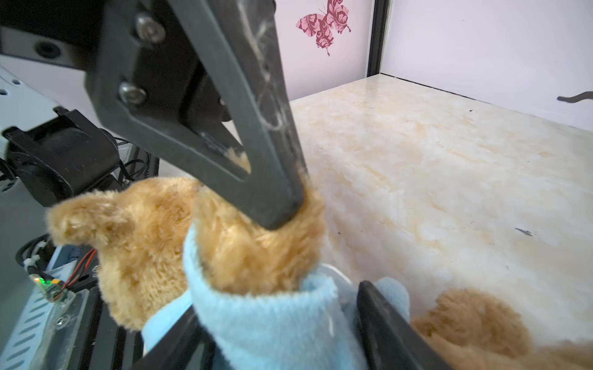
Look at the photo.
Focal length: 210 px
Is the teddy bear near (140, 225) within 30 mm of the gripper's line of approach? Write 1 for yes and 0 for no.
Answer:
0
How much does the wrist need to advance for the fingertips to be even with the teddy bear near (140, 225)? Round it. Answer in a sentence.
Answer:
Ignoring sideways offset, the teddy bear near (140, 225) is ahead of the fingertips along the gripper's axis by 0.02 m.
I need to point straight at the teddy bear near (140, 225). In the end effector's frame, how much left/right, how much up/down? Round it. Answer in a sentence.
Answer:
In the gripper frame, pointing the fingers straight at the teddy bear near (140, 225) calls for a shift of 0.07 m to the left and 0.02 m up.
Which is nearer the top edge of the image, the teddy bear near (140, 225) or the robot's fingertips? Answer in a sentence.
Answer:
The teddy bear near (140, 225) is nearer the top of the image than the robot's fingertips.
